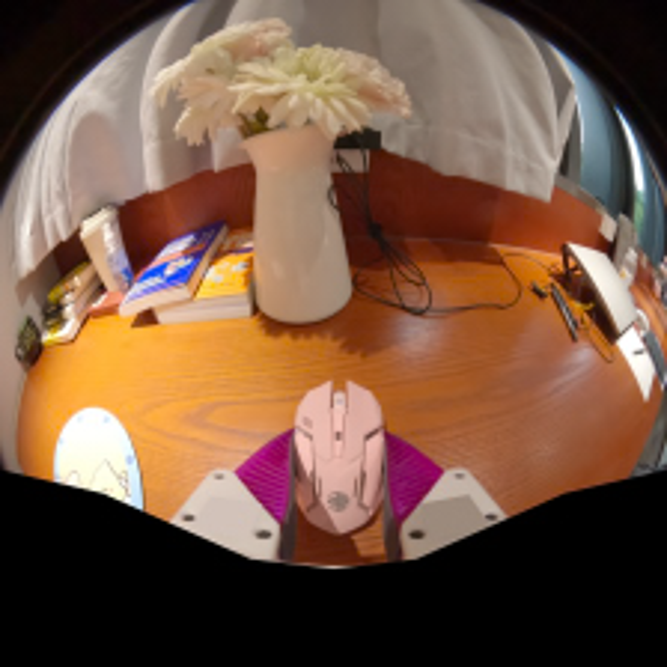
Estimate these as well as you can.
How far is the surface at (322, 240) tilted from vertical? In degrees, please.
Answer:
11
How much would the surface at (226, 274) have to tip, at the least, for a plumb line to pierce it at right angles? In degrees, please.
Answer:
2
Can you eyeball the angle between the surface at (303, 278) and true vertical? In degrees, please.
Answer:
12
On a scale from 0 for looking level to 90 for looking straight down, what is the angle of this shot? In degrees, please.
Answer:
45
